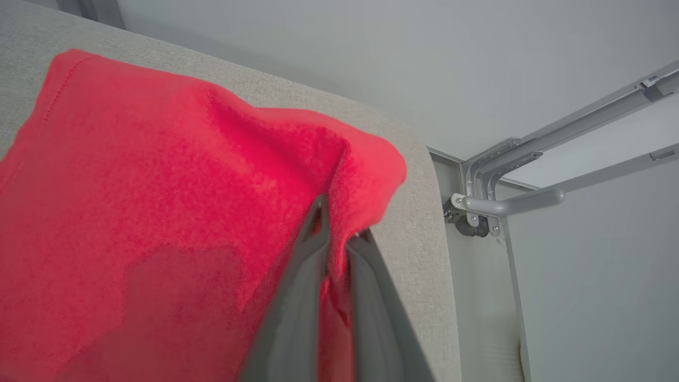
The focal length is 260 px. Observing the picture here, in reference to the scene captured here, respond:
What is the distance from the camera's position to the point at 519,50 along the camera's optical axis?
440mm

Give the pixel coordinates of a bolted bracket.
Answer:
(480,209)

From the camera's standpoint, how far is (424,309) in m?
0.253

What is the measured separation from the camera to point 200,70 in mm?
255

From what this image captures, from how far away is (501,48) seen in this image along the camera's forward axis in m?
0.439

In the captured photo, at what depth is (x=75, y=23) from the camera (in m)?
0.221

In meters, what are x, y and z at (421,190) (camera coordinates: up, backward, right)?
(-0.003, -0.318, 0.102)

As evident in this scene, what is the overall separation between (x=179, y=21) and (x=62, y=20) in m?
0.257

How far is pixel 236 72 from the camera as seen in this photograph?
0.899ft

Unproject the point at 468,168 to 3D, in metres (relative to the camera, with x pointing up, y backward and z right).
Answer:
(0.056, -0.743, 0.374)

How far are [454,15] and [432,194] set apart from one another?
0.954ft

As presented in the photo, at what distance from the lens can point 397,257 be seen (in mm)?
261

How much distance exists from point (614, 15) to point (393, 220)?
0.490 m

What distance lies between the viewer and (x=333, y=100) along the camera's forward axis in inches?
12.50
